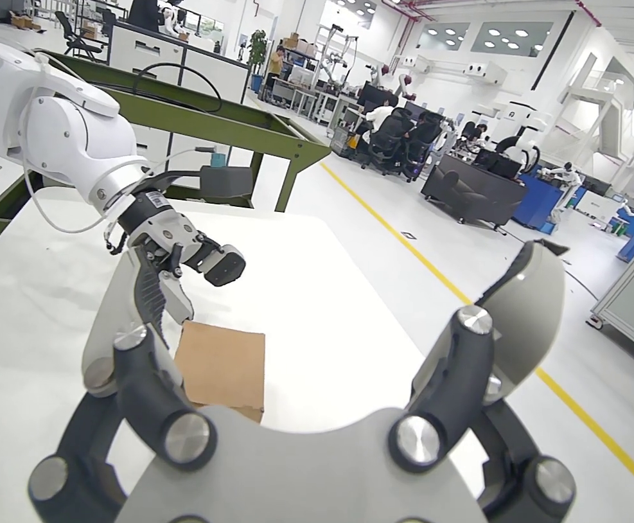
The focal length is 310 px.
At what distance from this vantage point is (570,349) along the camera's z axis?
1.99 metres

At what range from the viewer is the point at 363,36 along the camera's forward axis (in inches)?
251.92

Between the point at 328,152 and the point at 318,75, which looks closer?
the point at 328,152

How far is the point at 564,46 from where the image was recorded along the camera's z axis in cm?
534.2

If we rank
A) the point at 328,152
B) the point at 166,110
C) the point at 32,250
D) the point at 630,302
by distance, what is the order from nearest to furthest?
the point at 32,250 → the point at 166,110 → the point at 328,152 → the point at 630,302

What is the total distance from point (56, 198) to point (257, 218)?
373mm

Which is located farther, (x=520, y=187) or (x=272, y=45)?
(x=272, y=45)

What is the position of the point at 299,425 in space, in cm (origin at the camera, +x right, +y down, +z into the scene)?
(-2.3, 17.4, 34.2)

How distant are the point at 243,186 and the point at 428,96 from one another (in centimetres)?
796.6

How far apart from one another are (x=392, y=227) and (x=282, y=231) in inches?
88.39

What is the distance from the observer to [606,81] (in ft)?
18.10

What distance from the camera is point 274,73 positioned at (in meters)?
5.79

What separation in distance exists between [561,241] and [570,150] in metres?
3.03

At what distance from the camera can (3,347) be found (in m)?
0.30

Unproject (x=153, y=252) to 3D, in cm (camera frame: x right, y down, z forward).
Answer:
(-17.0, -0.9, 30.9)

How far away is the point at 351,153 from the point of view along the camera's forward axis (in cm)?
462.4

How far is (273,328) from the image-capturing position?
441 millimetres

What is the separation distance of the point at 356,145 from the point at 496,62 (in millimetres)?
4478

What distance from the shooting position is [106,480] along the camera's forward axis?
70 mm

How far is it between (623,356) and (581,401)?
3.556ft

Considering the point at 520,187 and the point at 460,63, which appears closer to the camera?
the point at 520,187

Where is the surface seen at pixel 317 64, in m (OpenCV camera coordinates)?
(-0.052, -3.968, 5.771)

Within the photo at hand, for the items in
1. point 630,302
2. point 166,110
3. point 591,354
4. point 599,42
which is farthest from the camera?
point 599,42
